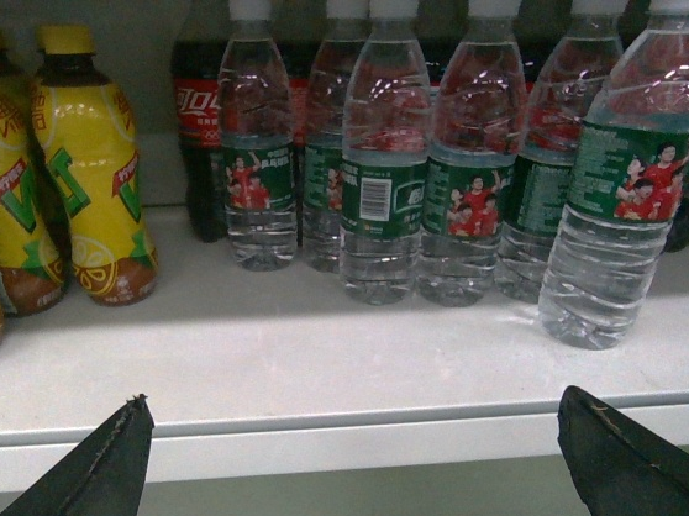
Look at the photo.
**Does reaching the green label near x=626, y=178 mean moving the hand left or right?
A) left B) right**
B) right

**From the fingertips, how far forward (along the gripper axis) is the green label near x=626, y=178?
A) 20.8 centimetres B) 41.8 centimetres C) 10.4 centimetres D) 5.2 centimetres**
A) 20.8 centimetres

